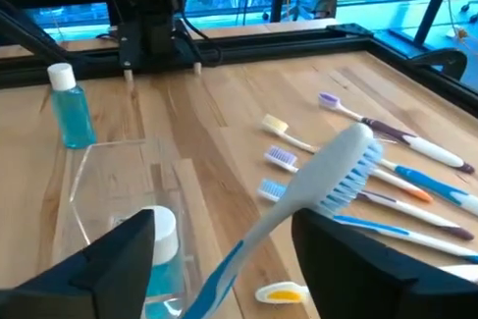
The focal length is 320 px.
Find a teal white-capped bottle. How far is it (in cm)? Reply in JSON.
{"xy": [69, 101], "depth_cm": 31.9}
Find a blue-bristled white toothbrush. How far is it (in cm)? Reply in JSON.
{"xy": [328, 183], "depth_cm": 10.1}
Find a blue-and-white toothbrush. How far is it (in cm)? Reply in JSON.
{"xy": [477, 205], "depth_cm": 27.2}
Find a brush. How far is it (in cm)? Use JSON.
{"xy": [426, 148], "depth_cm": 33.4}
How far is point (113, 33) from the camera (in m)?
0.598
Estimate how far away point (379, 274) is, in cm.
6.4
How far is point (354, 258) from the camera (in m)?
0.071
